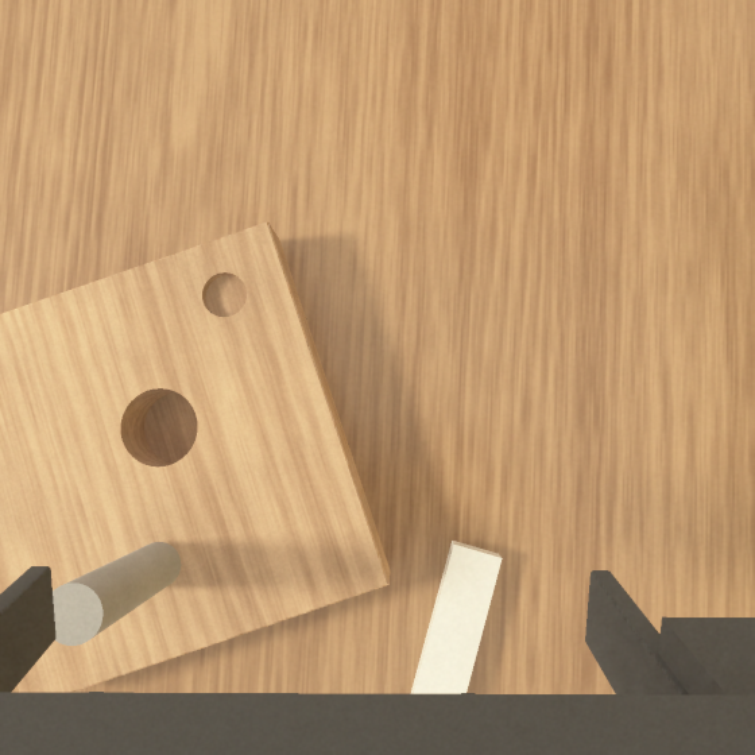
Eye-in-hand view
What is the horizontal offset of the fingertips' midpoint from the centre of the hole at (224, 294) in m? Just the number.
0.084

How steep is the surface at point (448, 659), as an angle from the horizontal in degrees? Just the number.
0

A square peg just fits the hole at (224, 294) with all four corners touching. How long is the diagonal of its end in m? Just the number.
0.014

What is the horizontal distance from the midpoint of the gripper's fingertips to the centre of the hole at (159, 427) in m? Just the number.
0.069

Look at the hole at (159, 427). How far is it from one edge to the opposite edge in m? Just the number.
0.024

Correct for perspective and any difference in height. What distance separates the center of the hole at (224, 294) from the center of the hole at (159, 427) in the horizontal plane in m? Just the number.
0.046

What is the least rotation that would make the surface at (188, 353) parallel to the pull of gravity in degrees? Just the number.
90

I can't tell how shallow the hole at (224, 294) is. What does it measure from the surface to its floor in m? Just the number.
0.004

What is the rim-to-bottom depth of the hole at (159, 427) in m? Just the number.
0.019

